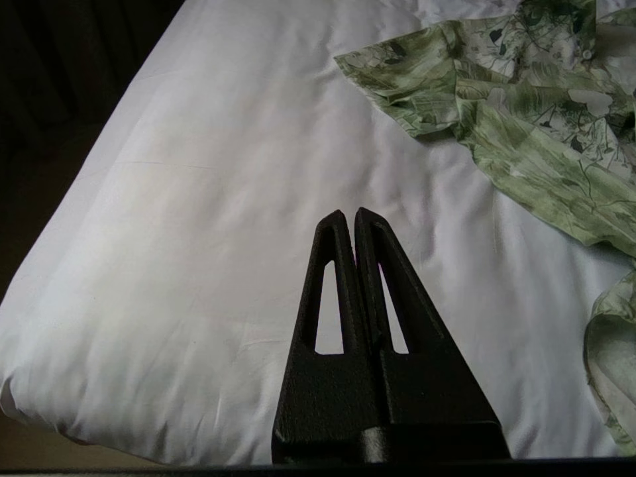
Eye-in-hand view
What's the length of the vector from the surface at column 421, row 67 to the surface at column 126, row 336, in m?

0.461 meters

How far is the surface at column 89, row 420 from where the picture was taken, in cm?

26.0 centimeters

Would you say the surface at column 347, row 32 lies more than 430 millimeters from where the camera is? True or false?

true

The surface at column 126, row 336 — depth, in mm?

274 millimeters

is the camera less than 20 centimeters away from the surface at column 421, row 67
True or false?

false

